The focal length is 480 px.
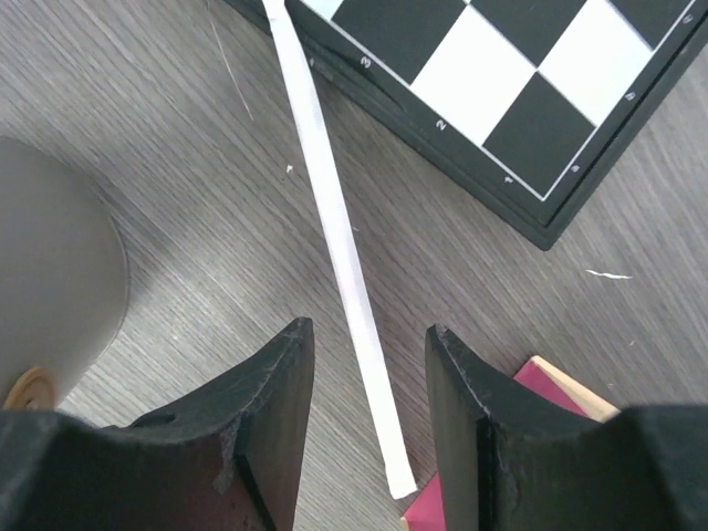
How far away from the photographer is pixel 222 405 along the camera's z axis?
0.267 feet

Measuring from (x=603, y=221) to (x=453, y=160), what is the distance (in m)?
0.090

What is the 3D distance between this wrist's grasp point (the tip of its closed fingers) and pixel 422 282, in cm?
7.1

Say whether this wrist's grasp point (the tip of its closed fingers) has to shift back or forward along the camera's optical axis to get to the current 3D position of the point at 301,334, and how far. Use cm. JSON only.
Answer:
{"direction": "back", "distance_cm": 2.1}

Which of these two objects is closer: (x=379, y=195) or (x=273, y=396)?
(x=273, y=396)

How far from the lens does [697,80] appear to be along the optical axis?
20.8 centimetres

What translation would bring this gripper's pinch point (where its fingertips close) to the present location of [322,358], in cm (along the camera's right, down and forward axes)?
(-1.9, 2.2, 6.8)

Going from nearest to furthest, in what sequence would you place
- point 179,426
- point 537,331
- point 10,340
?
1. point 179,426
2. point 10,340
3. point 537,331

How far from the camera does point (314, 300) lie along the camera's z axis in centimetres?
20.9

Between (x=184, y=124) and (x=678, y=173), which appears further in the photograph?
(x=678, y=173)

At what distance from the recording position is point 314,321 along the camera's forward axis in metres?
0.212

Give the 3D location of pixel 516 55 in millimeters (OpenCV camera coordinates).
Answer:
(60, -78, 175)

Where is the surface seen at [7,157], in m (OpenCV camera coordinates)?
(-0.111, -0.035, 0.159)

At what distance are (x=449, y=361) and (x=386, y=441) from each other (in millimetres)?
130

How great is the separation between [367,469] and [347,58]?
0.613 ft

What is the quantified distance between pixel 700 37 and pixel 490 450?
205mm

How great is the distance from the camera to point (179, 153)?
187 millimetres

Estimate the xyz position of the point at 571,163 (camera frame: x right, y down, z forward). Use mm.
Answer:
(88, -41, 189)

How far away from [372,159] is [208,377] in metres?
0.118

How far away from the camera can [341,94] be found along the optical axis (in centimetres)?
19.0

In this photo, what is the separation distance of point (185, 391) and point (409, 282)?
11.0 cm

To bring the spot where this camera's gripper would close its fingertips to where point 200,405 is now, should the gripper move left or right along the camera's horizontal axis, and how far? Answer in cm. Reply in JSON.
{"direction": "left", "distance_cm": 3.0}

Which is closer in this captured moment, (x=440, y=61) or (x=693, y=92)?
(x=440, y=61)

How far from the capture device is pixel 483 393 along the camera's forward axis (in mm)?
86

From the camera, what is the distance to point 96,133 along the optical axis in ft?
0.595

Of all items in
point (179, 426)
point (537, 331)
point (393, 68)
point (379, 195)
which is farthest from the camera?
point (537, 331)

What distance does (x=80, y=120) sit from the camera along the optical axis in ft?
0.589
